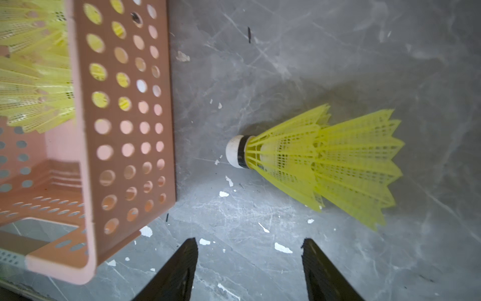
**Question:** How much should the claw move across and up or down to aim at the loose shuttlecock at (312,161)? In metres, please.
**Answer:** Right by 0.040 m; up by 0.037 m.

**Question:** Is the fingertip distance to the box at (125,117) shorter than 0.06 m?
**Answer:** No.

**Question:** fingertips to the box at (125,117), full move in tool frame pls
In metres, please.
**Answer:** Left by 0.085 m; up by 0.055 m; forward by 0.052 m.

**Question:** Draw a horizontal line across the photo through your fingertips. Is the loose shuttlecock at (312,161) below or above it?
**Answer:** Above.

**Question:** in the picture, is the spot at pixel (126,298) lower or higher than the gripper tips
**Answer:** Lower.

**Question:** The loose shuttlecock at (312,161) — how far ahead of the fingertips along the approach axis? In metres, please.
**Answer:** About 0.028 m.

